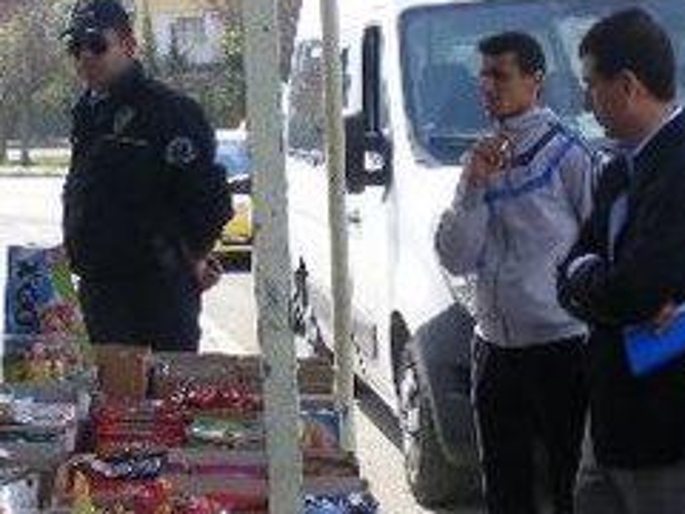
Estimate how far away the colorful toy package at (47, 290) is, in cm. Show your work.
Opposite edges: (37, 245), (37, 336)
Actual size ≈ 30.3 cm
Apparent size = 336 - 245 = 91 px
Focal length ≈ 1830 px
Depth = focal length * actual size / apparent size = 1830 * 30.3 / 91 = 609.3 cm
